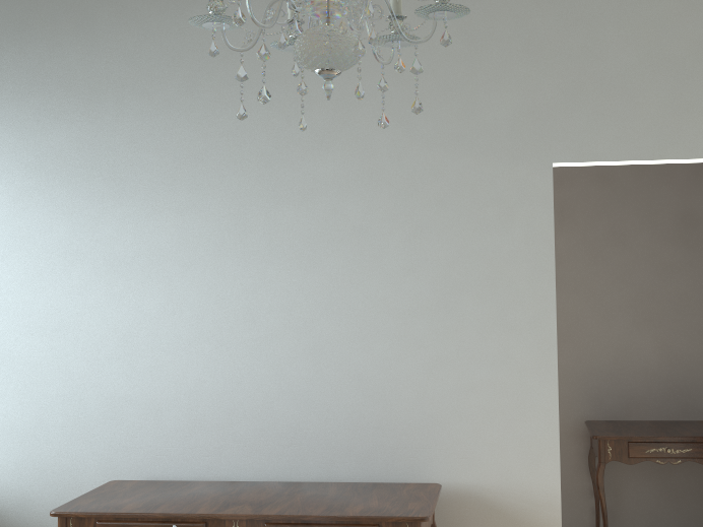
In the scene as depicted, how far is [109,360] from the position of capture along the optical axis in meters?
4.14

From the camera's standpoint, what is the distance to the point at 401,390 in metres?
3.91

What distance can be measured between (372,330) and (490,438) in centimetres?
68

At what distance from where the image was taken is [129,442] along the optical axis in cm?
412

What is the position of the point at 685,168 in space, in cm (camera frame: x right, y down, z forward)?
(200, -57, 526)

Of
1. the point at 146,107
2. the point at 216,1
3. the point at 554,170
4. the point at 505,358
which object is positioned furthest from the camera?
the point at 554,170

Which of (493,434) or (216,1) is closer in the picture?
(216,1)

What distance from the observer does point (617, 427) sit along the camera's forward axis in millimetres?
5033

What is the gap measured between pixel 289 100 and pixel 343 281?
33.4 inches

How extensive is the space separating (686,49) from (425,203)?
51.0 inches

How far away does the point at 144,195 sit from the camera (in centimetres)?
413

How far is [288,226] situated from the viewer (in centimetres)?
401

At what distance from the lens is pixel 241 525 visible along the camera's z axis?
339 centimetres

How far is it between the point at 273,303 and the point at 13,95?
5.13 feet

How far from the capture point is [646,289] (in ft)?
17.3

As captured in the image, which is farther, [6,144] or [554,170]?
[554,170]

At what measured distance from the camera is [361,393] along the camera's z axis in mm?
3939

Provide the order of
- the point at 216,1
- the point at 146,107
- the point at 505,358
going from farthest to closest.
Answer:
the point at 146,107 → the point at 505,358 → the point at 216,1

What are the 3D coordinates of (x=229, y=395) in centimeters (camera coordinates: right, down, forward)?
(-54, 58, 404)

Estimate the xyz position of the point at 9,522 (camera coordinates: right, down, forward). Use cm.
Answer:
(-153, 116, 421)

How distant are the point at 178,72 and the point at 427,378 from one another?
1.77 m

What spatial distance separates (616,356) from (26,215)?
131 inches

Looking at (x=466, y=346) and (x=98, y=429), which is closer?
(x=466, y=346)
